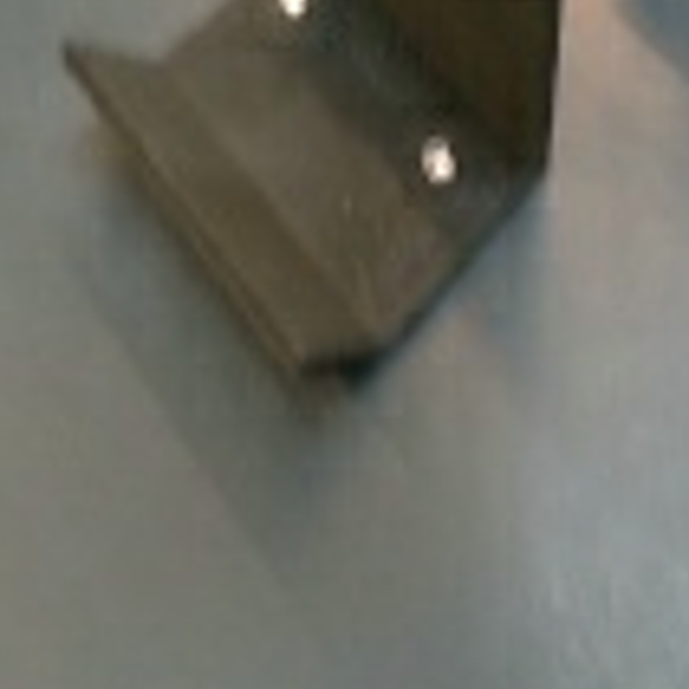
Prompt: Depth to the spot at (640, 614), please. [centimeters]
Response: The depth is 28.5 cm.

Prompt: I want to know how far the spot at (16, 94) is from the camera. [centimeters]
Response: The depth is 37.3 cm.

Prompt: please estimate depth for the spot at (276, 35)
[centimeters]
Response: The camera is 35.9 cm from the spot at (276, 35).

